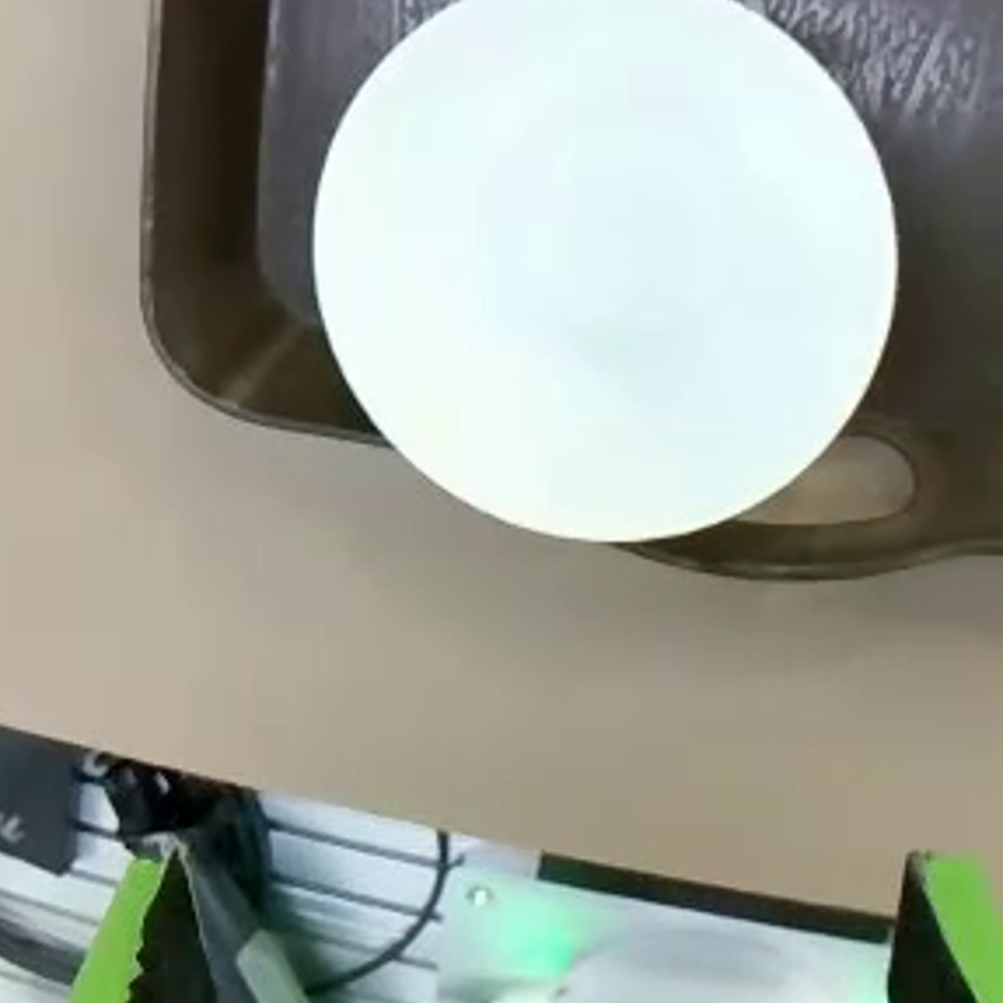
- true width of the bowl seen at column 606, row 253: 113 millimeters.
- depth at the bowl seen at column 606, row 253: 237 millimeters.
